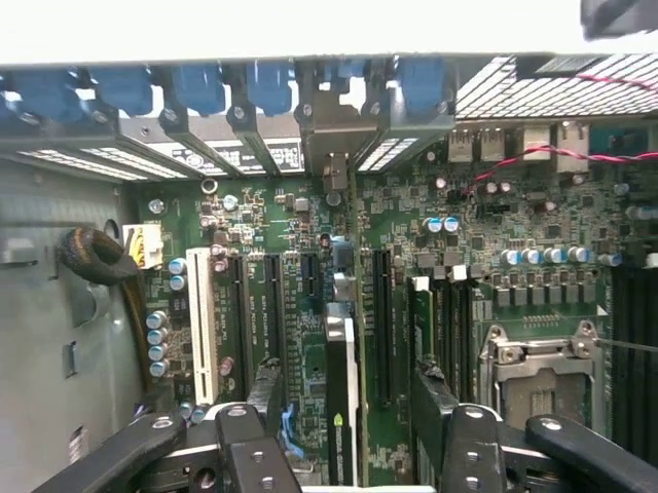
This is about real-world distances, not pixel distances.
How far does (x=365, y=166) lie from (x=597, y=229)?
14.7 cm

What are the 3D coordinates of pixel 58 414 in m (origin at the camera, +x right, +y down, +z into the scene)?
(-0.110, 0.066, 0.162)

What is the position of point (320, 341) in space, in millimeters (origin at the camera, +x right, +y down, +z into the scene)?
(-5, 52, 235)

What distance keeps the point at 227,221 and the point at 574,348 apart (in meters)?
0.21

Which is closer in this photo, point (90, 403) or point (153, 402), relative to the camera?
point (90, 403)

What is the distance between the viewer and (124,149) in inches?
5.40

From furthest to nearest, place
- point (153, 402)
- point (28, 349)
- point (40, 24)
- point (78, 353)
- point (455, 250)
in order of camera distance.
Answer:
point (455, 250), point (153, 402), point (78, 353), point (28, 349), point (40, 24)

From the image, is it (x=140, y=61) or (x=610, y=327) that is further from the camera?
(x=610, y=327)

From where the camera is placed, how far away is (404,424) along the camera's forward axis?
0.24 metres

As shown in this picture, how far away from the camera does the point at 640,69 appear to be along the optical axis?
12.1 centimetres

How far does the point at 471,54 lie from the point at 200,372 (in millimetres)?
200

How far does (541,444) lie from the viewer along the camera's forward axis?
89 millimetres

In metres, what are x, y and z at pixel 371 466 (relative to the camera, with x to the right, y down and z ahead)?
(0.026, 0.130, 0.241)

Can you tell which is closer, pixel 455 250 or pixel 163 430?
pixel 163 430

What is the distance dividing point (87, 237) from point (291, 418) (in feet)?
0.48

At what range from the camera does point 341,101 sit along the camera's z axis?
12.2 centimetres

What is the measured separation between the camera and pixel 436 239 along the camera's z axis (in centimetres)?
23.4

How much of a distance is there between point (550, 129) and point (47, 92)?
0.22 m

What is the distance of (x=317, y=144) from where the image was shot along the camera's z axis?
0.465ft

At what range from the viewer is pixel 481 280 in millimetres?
237

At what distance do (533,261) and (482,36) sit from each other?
0.579ft

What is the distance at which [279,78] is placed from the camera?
109 mm

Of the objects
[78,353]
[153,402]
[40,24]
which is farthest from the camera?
[153,402]
